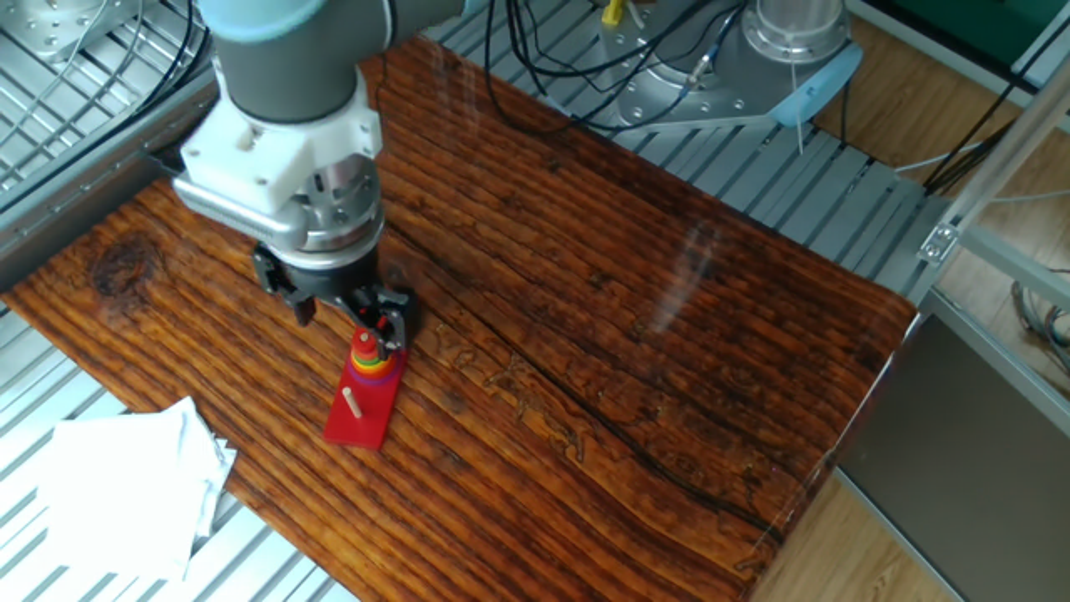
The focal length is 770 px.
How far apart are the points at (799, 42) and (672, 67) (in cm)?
21.1
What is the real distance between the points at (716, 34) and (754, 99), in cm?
8.9
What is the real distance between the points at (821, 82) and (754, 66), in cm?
7.5
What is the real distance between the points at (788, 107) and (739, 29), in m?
0.107
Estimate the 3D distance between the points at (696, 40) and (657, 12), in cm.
7.3
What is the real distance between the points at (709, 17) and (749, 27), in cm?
7.3
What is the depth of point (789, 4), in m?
0.770
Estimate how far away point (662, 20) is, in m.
0.959
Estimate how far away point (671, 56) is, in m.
0.982
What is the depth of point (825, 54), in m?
0.825
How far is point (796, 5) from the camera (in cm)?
76.8
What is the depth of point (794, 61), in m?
0.830
